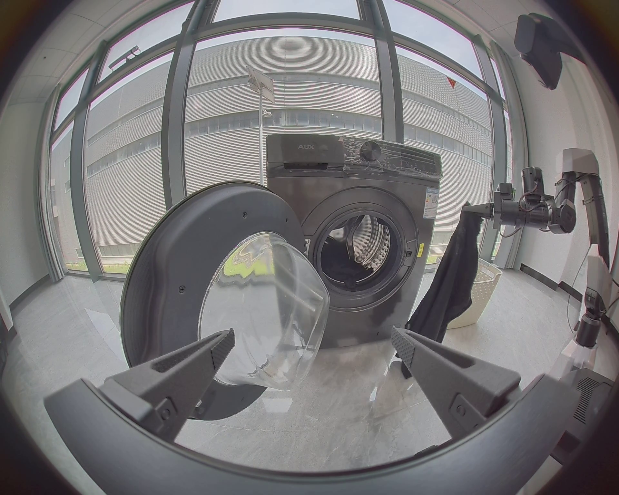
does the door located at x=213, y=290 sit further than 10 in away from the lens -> No.
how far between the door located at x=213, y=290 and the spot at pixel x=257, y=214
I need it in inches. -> Approximately 5.1 in.
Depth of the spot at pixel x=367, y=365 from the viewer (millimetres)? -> Approximately 604 mm.
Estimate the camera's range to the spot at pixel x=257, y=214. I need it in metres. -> Approximately 0.253 m.
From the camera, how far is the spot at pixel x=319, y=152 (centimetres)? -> Approximately 41.5 cm.
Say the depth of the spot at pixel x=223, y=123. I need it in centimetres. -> Approximately 90.3 cm.
